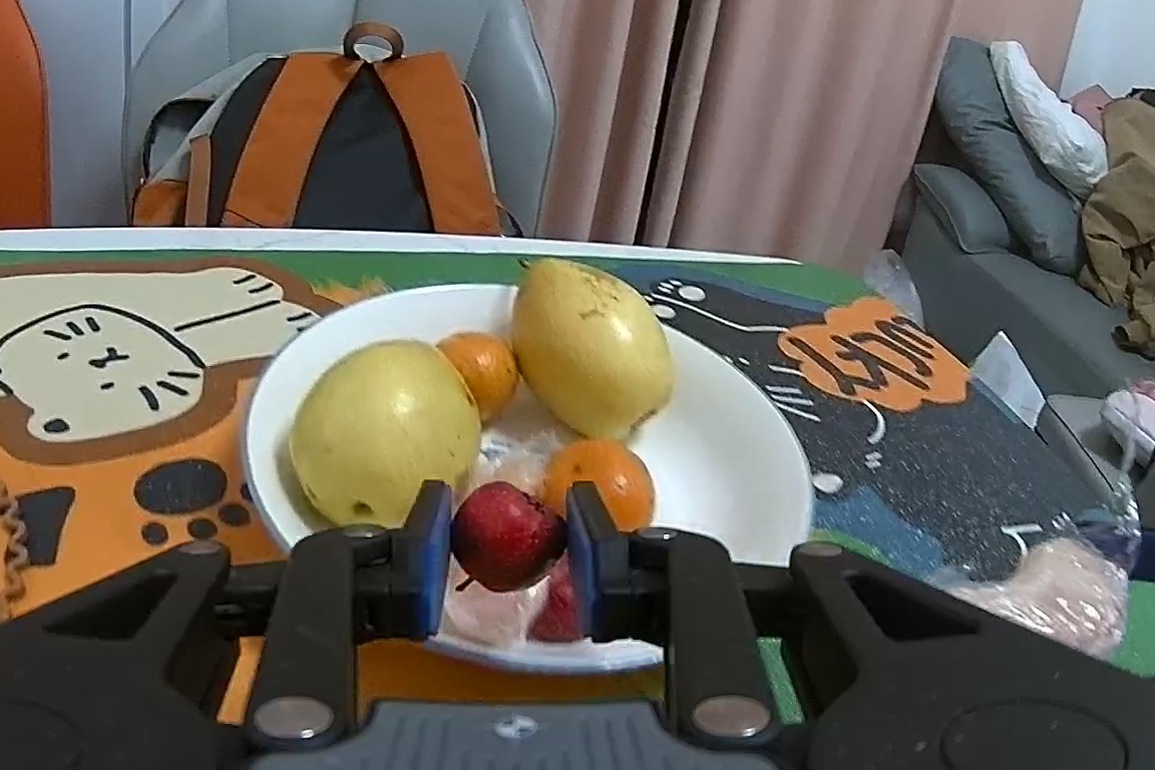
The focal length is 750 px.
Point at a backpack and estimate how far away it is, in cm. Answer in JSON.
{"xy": [306, 139], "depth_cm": 67.4}
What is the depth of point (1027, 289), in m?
1.529
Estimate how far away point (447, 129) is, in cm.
70.5
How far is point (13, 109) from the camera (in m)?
0.752
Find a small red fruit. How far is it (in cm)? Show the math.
Position in the image: (506, 532)
Edge pixels: (463, 504), (545, 571)
Apparent size = √((545 - 463)² + (571 - 504)²) = 106 px
Physical size ≈ 2.1 cm
Depth = focal length · physical size / apparent size = 750 · 2.1 / 106 = 14.9 cm
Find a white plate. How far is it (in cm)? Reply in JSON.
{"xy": [729, 465], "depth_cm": 28.5}
